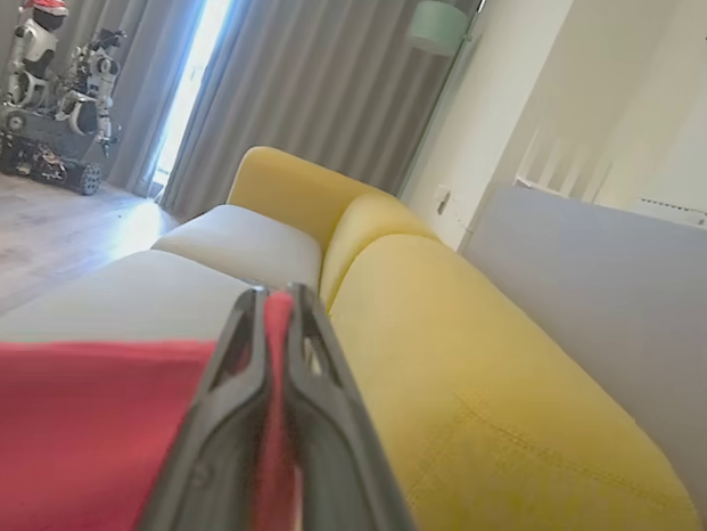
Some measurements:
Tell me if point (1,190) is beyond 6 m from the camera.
no
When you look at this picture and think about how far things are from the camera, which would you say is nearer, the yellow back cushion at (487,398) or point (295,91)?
the yellow back cushion at (487,398)
